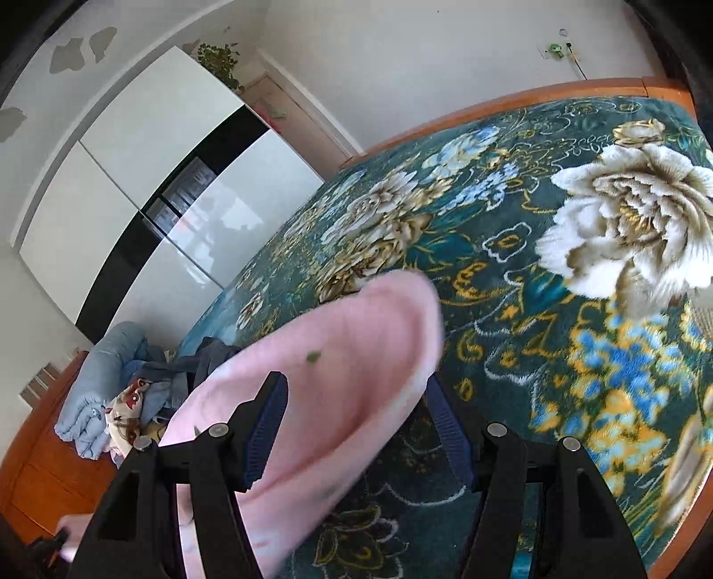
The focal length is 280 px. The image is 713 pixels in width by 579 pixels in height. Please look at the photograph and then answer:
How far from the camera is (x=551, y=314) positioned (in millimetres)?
156

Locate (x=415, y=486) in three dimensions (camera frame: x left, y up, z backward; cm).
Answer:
(-4.0, -11.9, -14.9)

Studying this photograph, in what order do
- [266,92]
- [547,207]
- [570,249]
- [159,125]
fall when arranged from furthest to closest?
1. [266,92]
2. [159,125]
3. [547,207]
4. [570,249]

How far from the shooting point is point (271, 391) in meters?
0.099

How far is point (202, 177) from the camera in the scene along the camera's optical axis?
1.483 meters

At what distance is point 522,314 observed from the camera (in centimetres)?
17.6

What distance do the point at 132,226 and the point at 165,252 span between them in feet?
1.106

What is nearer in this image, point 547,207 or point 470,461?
point 470,461

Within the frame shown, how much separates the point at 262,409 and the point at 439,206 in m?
0.379

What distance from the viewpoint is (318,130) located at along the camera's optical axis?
2.981 m

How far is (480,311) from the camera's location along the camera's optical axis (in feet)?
0.679

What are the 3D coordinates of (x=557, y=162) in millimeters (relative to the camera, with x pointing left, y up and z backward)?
(-246, 175, -230)

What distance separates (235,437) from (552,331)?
0.616 feet

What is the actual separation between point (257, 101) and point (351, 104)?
124.1cm

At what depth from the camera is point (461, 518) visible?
0.115 m

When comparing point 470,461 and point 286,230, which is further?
point 286,230

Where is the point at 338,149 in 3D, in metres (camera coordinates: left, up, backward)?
(0.219, 2.039, -3.163)

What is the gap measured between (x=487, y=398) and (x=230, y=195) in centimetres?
189.5

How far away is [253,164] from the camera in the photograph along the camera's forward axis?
160.8 centimetres

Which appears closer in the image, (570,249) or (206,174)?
(570,249)

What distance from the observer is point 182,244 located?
154.8cm

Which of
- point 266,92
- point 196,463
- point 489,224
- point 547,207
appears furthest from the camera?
point 266,92

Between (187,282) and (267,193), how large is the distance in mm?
824
